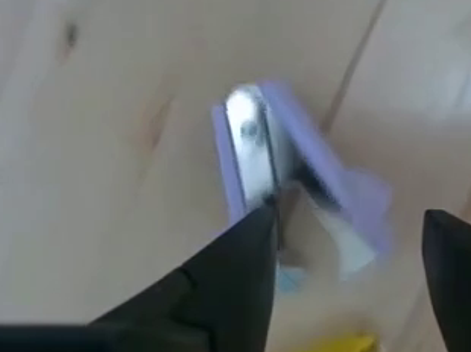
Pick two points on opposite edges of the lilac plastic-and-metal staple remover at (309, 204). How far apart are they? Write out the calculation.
Actual size ≈ 6.2 cm
Opposite edges: (213, 108), (367, 263)
Apparent size = √((367 − 213)² + (263 − 108)²) = 218 px
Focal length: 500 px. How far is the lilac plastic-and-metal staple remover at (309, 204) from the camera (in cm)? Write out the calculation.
Depth = focal length × actual size ÷ apparent size = 500 × 6.2 ÷ 218 = 14.2 cm
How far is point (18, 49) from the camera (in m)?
0.14
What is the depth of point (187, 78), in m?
0.14
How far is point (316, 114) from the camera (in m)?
0.14
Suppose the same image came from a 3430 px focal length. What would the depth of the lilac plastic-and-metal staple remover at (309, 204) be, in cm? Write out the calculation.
Depth = focal length × actual size ÷ apparent size = 3430 × 6.2 ÷ 218 = 97.6 cm
